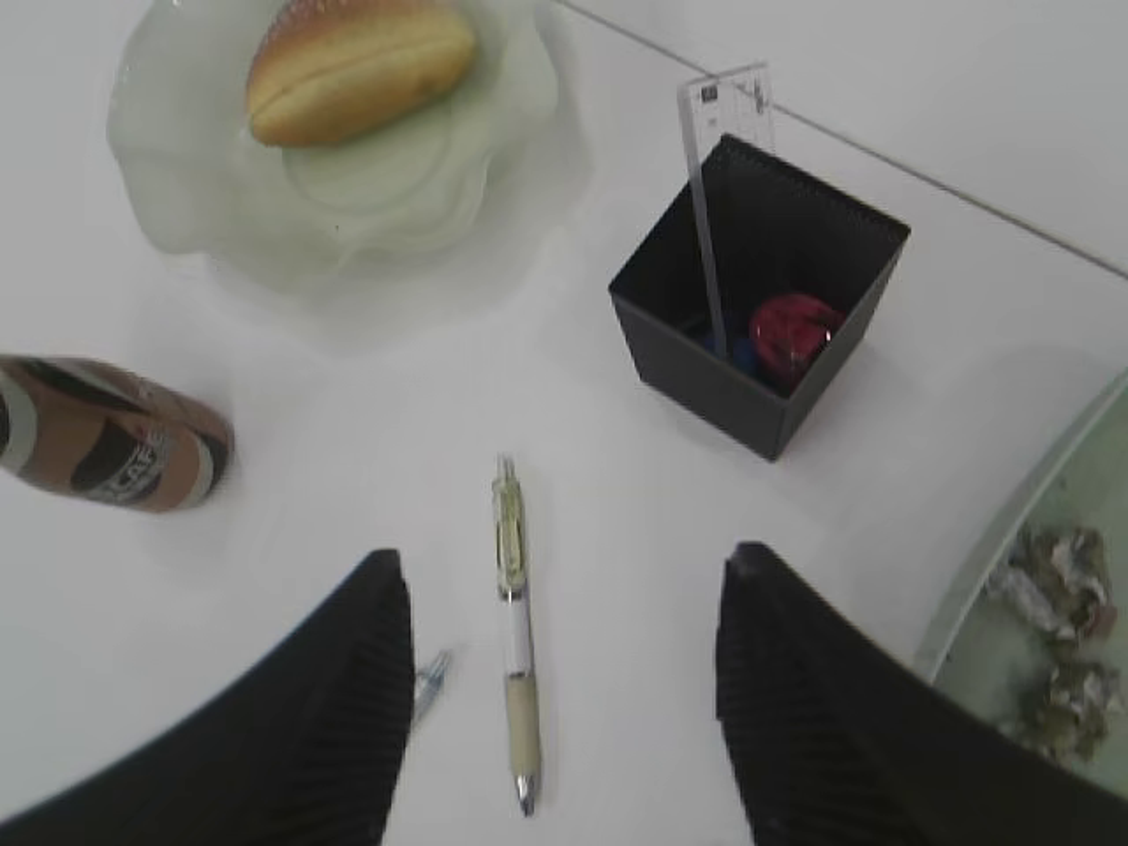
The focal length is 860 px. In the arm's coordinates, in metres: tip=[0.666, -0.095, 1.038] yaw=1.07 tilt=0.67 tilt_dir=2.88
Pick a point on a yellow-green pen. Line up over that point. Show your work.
Yellow-green pen: pixel (513, 654)
Spot straight below the gripper: (660, 578)
Offset right in the image ≈ -0.063 m
Offset up in the image ≈ -0.030 m
Image right, in the arm's axes = (cos(yaw), sin(yaw)) = (cos(1.07), sin(1.07)) = (0.480, 0.877)
Image up, in the arm's axes = (-sin(yaw), cos(yaw)) = (-0.877, 0.480)
Move = offset right · image right + offset up · image up = -0.063 · (0.480, 0.877) + (-0.030) · (-0.877, 0.480) = (-0.004, -0.070) m
New position = tip + move = (0.666, -0.095) + (-0.004, -0.070) = (0.662, -0.165) m
Length of the move = √((-0.004)² + (-0.070)²) = 0.070 m
Lined up before the move (within 0.02 m)? 0.070 ≥ 0.02, so no
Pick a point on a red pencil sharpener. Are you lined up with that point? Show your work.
Red pencil sharpener: pixel (797, 328)
Spot straight below the gripper: (660, 578)
Offset right in the image ≈ 0.062 m
Offset up in the image ≈ 0.103 m
Image right, in the arm's axes = (cos(yaw), sin(yaw)) = (cos(1.07), sin(1.07)) = (0.480, 0.877)
Image up, in the arm's axes = (-sin(yaw), cos(yaw)) = (-0.877, 0.480)
Move = offset right · image right + offset up · image up = 0.062 · (0.480, 0.877) + 0.103 · (-0.877, 0.480) = (-0.061, 0.104) m
New position = tip + move = (0.666, -0.095) + (-0.061, 0.104) = (0.605, 0.009) m
Length of the move = √((-0.061)² + 0.104²) = 0.121 m
Lined up (within 0.02 m)? 0.121 ≥ 0.02, so no
